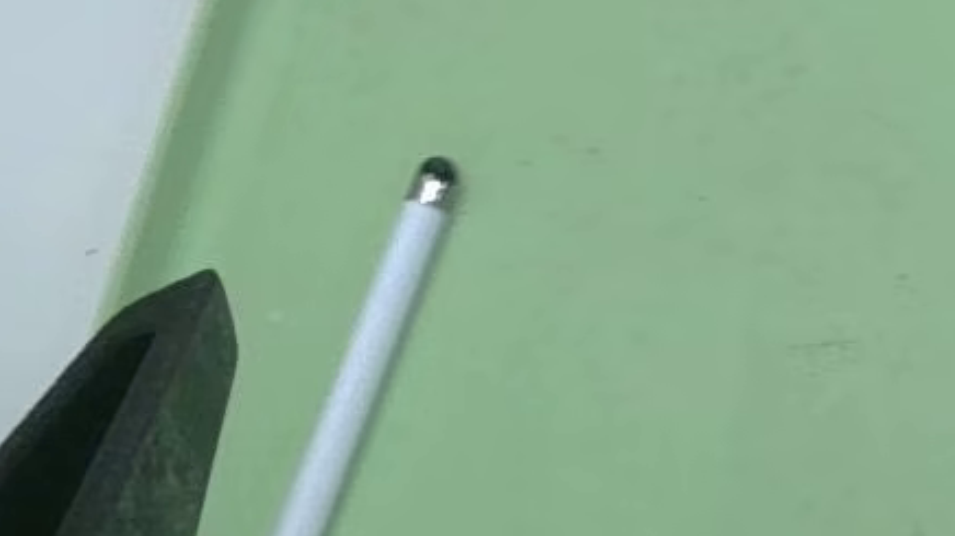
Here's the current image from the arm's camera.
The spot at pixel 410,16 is 0.000 metres above the work surface.
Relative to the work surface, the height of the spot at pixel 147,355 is 0.159 metres.
